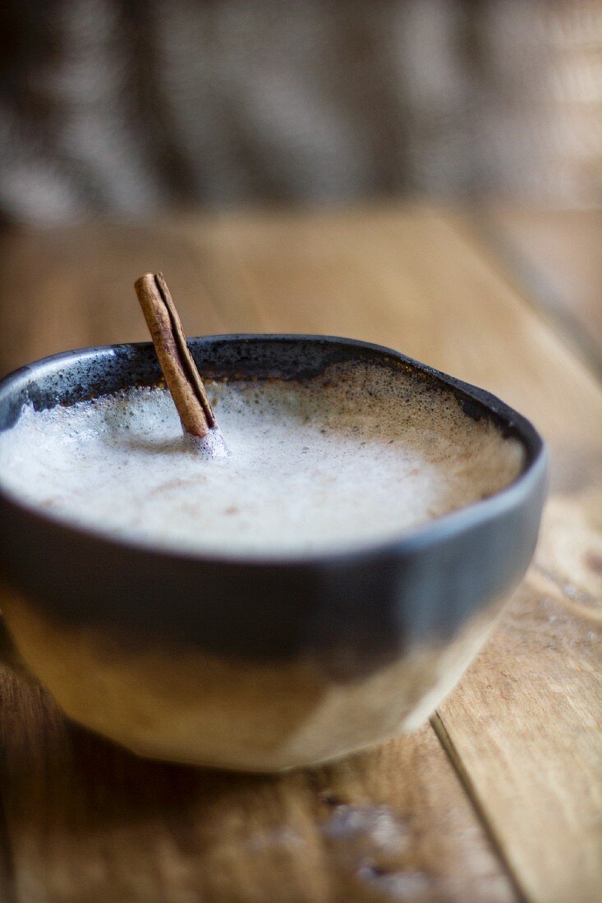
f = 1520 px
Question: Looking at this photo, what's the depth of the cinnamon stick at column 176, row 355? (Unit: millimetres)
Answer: 372 mm

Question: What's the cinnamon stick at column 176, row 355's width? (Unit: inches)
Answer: 0.3 in

